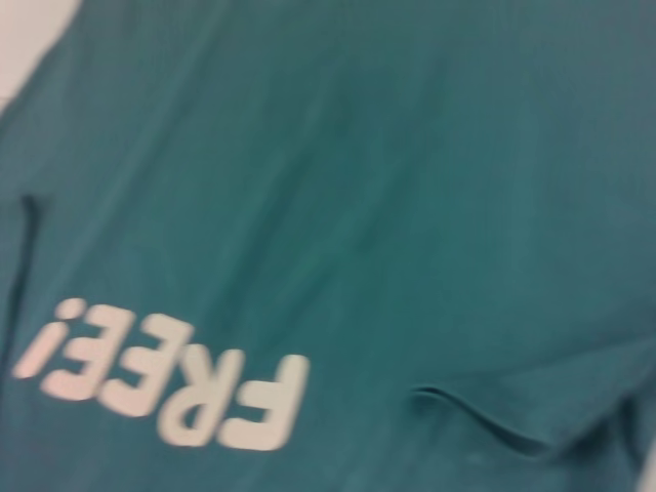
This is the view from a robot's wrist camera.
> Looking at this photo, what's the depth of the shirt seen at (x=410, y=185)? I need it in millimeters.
Approximately 334 mm.
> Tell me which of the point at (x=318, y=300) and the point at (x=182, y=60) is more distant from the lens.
It would be the point at (x=182, y=60).
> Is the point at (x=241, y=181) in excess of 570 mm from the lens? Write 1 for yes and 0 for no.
0
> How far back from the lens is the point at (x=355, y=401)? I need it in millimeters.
It's roughly 279 mm from the lens.
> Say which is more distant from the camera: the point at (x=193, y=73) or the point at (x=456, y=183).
The farther one is the point at (x=193, y=73).
